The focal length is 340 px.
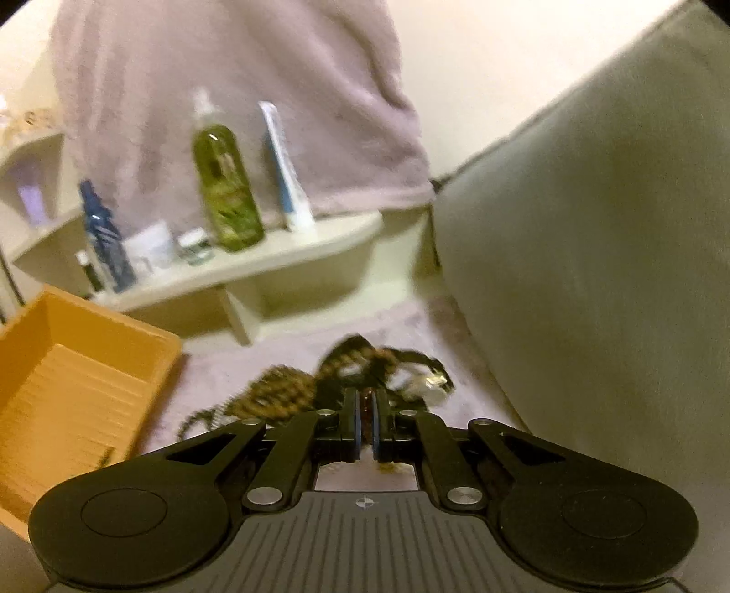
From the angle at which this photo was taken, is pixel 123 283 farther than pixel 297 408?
Yes

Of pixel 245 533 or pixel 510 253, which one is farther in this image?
pixel 510 253

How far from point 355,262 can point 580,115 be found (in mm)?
306

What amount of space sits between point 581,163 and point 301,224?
0.264 metres

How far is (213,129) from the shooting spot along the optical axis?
27.2 centimetres

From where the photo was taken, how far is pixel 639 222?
4.19 inches

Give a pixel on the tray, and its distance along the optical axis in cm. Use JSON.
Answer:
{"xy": [77, 379], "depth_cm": 27.9}

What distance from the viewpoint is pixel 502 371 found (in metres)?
0.228

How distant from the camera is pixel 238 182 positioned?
0.987 ft

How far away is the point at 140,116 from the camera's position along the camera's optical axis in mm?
275

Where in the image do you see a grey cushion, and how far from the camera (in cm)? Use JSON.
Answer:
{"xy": [593, 251], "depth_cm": 13.4}

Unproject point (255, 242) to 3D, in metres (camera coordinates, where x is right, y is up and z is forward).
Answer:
(-0.106, 0.071, 0.333)

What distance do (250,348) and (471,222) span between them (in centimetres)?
24.9

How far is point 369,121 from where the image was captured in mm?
301

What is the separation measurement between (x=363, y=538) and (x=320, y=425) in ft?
0.156

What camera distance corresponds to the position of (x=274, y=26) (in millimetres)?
235

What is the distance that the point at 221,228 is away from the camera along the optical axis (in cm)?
31.7

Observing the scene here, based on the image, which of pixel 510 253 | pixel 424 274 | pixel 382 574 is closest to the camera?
pixel 382 574

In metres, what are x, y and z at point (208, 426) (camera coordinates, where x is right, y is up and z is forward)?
(-0.130, -0.098, 0.261)
